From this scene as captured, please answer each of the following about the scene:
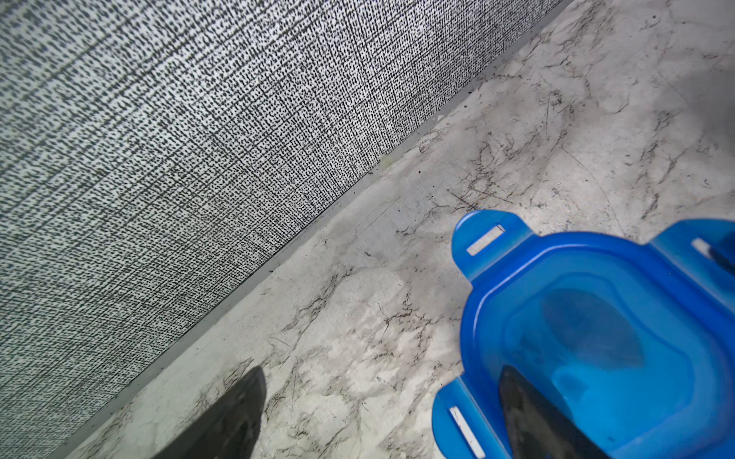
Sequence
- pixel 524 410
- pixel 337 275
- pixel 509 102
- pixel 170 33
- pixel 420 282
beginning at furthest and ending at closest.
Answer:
pixel 509 102
pixel 337 275
pixel 420 282
pixel 170 33
pixel 524 410

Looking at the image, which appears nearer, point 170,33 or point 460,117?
point 170,33

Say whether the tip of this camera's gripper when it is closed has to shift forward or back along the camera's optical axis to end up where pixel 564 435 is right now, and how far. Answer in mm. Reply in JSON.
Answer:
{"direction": "back", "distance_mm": 34}

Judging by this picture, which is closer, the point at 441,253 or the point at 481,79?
the point at 441,253

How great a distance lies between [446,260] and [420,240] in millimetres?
32

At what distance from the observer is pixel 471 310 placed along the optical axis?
23.1cm

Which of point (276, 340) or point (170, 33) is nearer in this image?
point (170, 33)

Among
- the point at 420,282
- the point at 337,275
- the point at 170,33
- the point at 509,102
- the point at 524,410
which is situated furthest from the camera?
the point at 509,102

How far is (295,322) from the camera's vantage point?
0.263m

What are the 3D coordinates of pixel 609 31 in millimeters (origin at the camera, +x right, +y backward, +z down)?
(276, -303, -225)

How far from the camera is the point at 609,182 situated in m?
0.242

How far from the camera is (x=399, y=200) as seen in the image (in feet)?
0.936

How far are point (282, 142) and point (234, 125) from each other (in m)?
0.043

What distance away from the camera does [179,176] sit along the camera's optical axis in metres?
0.215

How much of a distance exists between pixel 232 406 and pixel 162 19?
0.661 feet

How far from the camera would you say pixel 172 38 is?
160 millimetres

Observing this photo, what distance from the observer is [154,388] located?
272 mm

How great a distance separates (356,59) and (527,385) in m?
0.257

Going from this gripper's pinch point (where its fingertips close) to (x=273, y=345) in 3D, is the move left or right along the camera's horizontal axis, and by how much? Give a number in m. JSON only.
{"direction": "left", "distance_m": 0.104}

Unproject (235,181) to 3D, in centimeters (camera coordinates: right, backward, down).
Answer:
(-13.3, -24.3, -4.7)

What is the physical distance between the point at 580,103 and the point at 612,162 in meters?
0.074

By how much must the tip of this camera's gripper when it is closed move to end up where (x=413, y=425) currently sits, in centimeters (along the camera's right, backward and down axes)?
(3.1, -11.7, 9.8)

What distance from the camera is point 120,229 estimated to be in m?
0.215

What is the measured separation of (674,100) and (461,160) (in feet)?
0.696

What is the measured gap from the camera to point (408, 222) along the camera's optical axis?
0.898 ft

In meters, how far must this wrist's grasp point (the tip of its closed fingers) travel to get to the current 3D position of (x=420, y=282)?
0.161

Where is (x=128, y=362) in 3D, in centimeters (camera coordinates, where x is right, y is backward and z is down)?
(-28.2, -29.2, 13.7)
